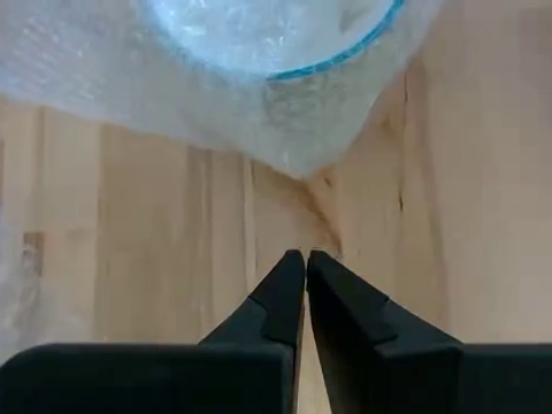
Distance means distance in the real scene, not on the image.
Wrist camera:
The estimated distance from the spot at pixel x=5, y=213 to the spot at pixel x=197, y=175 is 103 millimeters.
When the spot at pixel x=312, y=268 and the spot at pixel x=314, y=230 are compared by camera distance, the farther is the spot at pixel x=314, y=230.
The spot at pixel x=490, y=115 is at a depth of 183 millimeters.
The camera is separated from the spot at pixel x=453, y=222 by 175 millimeters.
